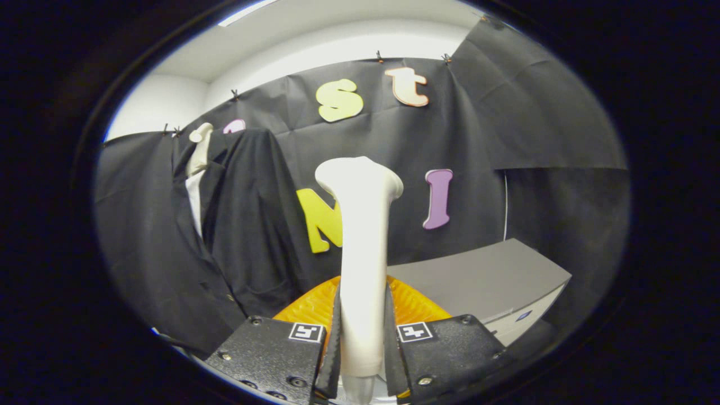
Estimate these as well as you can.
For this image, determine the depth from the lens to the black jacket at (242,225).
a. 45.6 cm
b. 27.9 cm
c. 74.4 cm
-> b.
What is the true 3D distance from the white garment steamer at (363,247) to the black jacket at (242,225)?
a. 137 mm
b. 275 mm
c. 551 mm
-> b.
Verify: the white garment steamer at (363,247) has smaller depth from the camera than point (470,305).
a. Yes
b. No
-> a.
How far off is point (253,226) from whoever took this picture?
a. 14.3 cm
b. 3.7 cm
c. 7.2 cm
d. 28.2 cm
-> d.
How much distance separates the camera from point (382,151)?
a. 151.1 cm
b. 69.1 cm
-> b.
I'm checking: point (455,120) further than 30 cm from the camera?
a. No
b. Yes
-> b.
